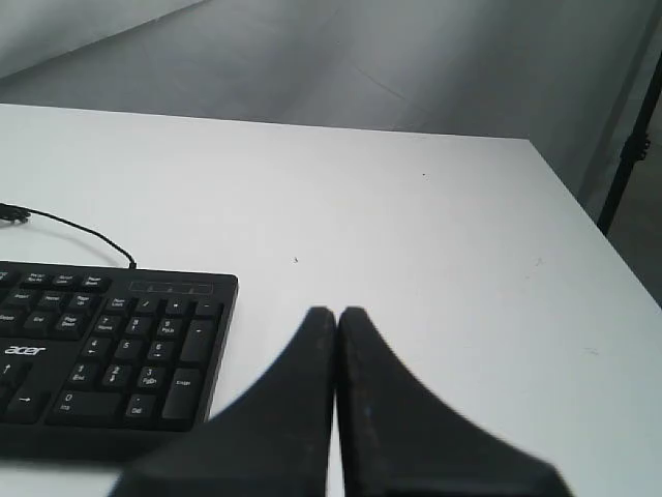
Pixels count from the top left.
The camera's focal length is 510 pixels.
Relative to the end effector, the keyboard seen at (104,347) falls on the left.
The keyboard seen at (104,347) lies at roughly 312 mm from the camera.
